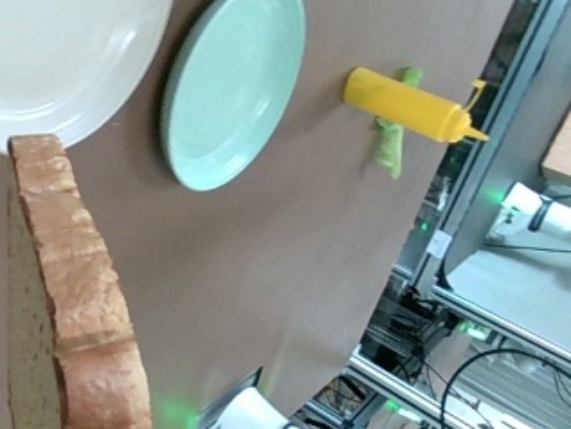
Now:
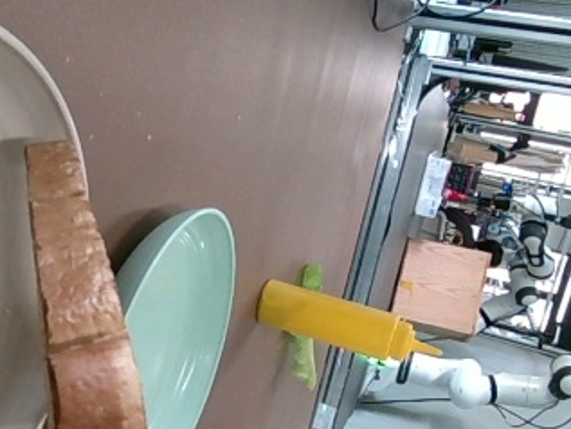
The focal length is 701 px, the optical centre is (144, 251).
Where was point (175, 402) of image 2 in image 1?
[248, 128]
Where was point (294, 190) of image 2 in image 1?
out of view
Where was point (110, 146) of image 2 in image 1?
out of view
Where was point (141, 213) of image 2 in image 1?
out of view
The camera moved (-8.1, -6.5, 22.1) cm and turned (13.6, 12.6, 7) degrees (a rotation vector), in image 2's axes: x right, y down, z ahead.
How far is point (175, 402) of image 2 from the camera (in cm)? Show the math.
Match in image 1: (248, 128)
Lens distortion: small
With the camera's turn undone = (248, 128) rotated by (-13.6, -12.6, -7) degrees = (87, 294)
Disparity in y = 294 - 402 = -108 px
Pixels from centre = 294 - 251 = 43 px
Depth = (focal length × move down - pixels from centre × move ahead) / disparity = (701 × (-6.5) - 43 × 22.1) / (-108) = (-4556.5 - 950.3) / (-108) = -5506.8 / (-108) = 51.0 cm
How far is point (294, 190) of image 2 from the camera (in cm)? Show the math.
Match in image 1: out of view, so can't triangulate
Estimated depth ≈ 74.6 cm
